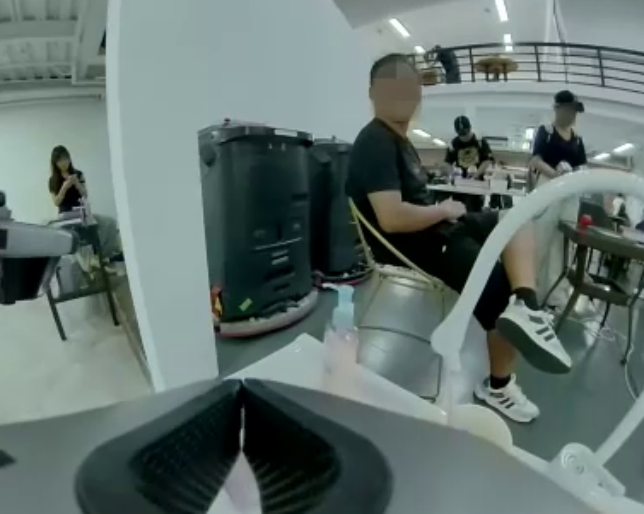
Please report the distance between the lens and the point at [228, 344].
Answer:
1190 millimeters
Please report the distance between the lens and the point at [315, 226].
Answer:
1792 millimeters
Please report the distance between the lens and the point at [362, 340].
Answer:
1363 millimeters
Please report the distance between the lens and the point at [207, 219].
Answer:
1117 millimeters
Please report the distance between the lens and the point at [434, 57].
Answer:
4866 millimeters
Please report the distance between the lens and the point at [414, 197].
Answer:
975 millimeters
